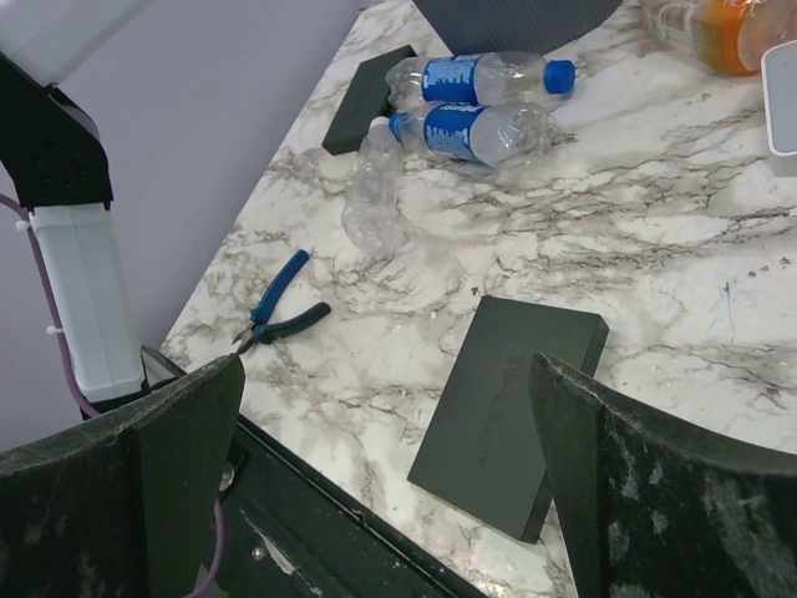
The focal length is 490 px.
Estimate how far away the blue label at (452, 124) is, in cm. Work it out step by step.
Physical size: about 4.9 cm
Edge pixels: (449, 155), (455, 104)
Apparent size = sqrt((455 - 449)^2 + (155 - 104)^2) = 51 px
Distance = focal length * physical size / apparent size = 490 * 4.9 / 51 = 47.1 cm
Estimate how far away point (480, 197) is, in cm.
49.2
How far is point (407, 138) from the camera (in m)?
0.578
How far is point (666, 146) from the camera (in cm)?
39.3
